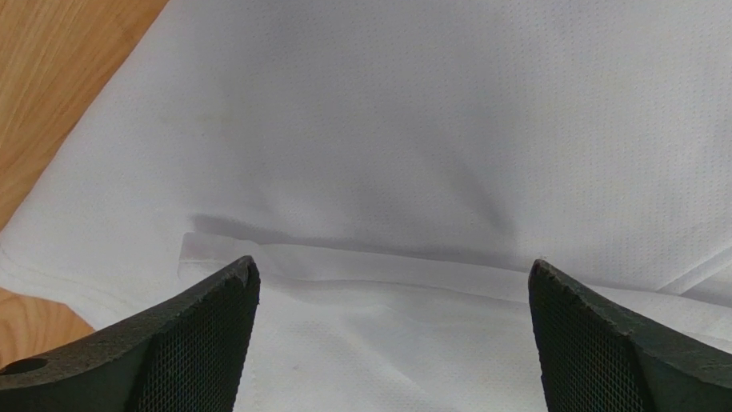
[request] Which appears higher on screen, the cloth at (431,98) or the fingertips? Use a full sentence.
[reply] In the image, the cloth at (431,98) appears higher than the fingertips.
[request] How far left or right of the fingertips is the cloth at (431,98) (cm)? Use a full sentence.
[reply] To line the gripper up with the cloth, it needs to move 1 cm right.
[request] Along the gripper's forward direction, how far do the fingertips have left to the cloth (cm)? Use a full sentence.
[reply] Only counting the approach direction, the cloth is forward of the fingertip plane by 4 cm.
